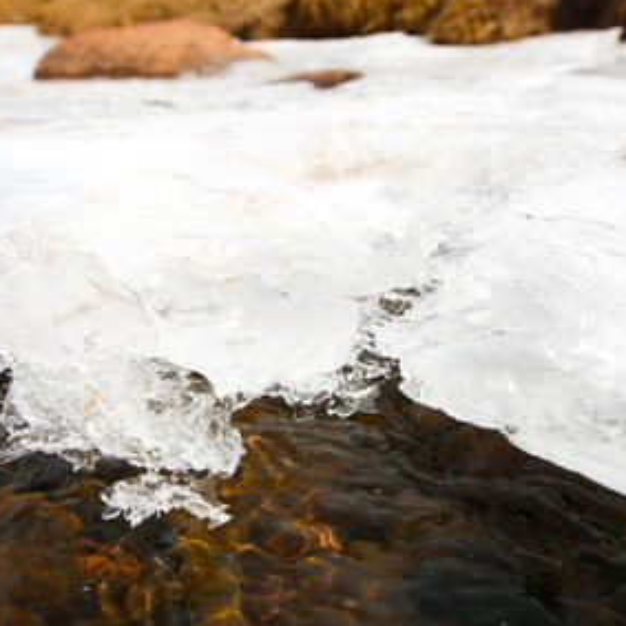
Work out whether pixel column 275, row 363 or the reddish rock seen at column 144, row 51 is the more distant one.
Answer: The more distant is the reddish rock seen at column 144, row 51.
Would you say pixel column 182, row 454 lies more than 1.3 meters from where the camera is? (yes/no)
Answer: no
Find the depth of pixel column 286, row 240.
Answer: Around 0.617 meters.
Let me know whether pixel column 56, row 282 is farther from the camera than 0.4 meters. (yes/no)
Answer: yes
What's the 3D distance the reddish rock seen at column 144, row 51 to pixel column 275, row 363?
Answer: Just about 1.069 meters.
